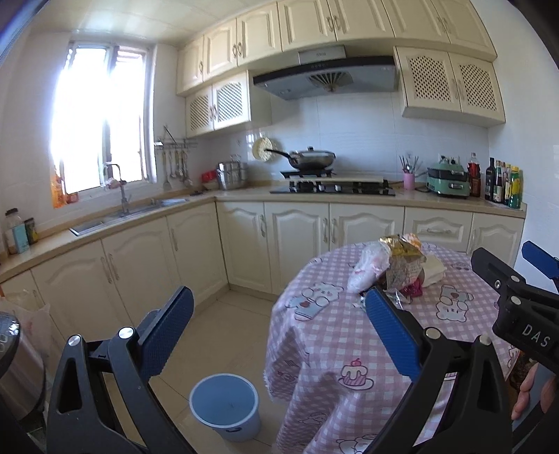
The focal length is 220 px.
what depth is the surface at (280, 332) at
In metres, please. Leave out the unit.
0.40

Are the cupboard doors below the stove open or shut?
The cupboard doors below the stove are shut.

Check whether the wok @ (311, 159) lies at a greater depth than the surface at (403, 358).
yep

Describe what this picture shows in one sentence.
A kitchen with cream cupboards, a stove under a dark range hood, a bright window over a sink, and a table with a patterned cloth and some bags on it, seen between black gripper parts.

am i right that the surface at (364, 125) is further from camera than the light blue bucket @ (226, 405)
yep

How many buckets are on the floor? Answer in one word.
One

